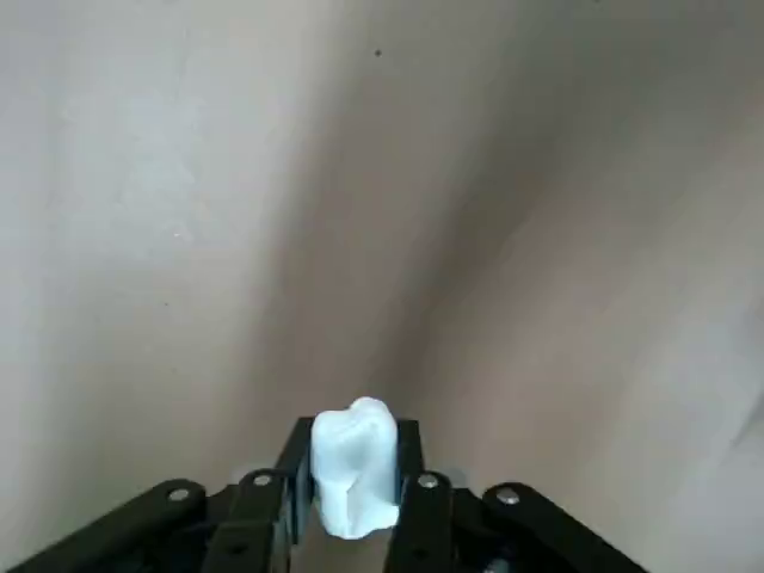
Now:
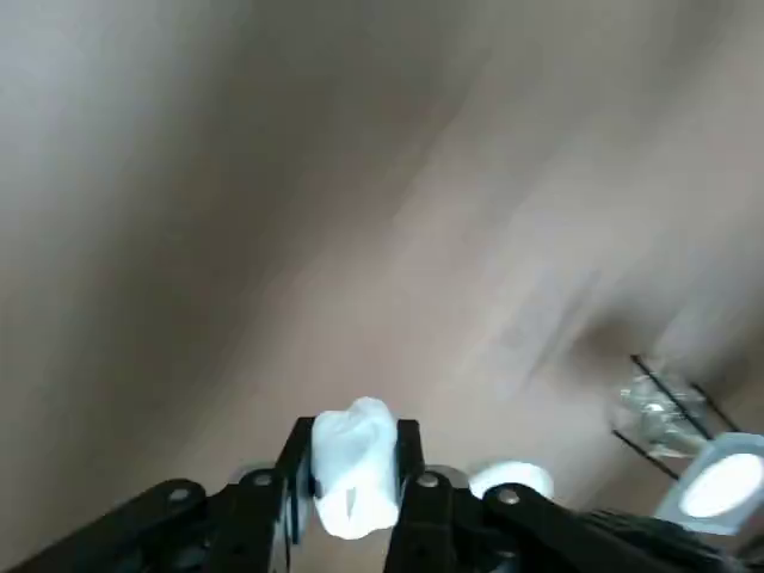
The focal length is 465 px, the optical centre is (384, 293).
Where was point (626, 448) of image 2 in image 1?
out of view
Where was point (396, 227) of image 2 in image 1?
[583, 322]
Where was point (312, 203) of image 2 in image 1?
[498, 317]
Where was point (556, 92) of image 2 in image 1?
[742, 156]
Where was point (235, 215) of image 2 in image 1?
[428, 342]
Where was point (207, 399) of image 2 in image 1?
hidden
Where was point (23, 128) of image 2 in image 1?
[248, 308]
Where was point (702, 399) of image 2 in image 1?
out of view
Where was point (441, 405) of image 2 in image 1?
[646, 483]
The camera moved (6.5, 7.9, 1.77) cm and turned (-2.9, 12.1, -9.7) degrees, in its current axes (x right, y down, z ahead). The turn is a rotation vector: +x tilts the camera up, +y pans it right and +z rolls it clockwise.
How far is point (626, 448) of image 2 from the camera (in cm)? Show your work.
In image 1: out of view, so can't triangulate
Estimated depth ~ 58.7 cm
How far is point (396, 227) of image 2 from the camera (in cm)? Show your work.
In image 1: (583, 322)
Lens distortion: small
With the camera's turn undone = (583, 322) rotated by (2.9, -12.1, 9.7) degrees = (470, 320)
Shift in y = 320 - 227 = 93 px
Pixels from centre = 320 - 293 = 27 px
Depth = (focal length * move down - pixels from centre * move ahead) / shift = (465 * 7.9 - 27 * 1.77) / 93 = (3673.5 - 47.79) / 93 = 3625.71 / 93 = 39.0 cm
